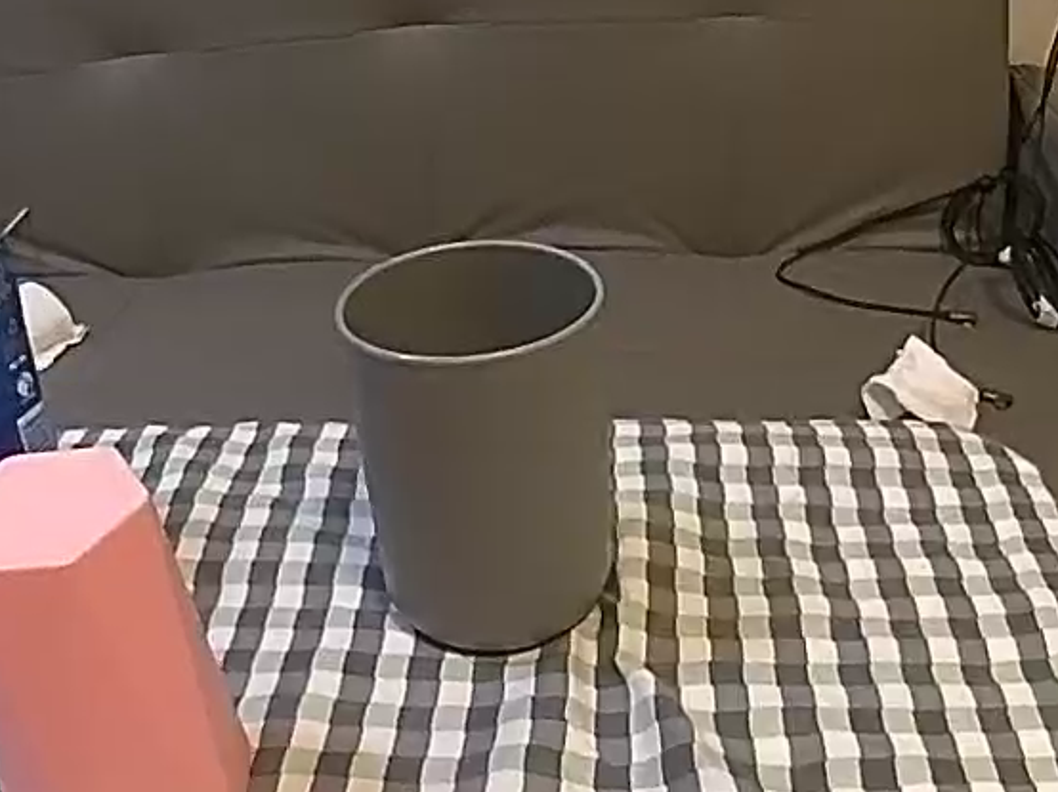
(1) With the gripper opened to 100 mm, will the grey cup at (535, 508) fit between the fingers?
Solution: Yes.
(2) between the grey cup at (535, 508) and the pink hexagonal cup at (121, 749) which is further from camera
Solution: grey cup
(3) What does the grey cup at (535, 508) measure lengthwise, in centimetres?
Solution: 11.8
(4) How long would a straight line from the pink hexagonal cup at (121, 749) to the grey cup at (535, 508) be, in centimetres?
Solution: 12.3
